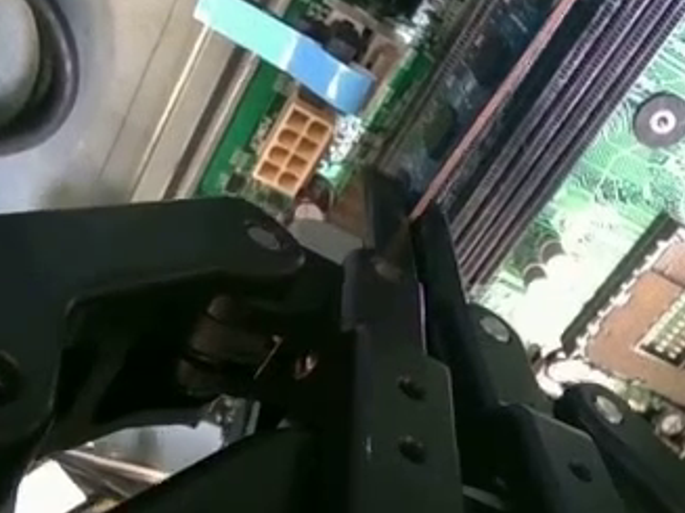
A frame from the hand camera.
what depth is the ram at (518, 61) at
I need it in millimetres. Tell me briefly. The camera is separated from the ram at (518, 61) by 160 mm.
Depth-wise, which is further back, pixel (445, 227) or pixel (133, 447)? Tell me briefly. As for pixel (445, 227) and pixel (133, 447), the farther away is pixel (133, 447).
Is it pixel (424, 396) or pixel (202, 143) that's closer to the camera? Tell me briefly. From the camera's viewpoint, the closer of pixel (424, 396) and pixel (202, 143) is pixel (424, 396).
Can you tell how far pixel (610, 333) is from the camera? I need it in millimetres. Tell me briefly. From the viewpoint of this photo, pixel (610, 333) is 200 mm away.
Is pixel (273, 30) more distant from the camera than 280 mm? nope
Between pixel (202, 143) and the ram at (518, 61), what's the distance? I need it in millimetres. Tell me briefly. Pixel (202, 143) and the ram at (518, 61) sit about 72 mm from each other.
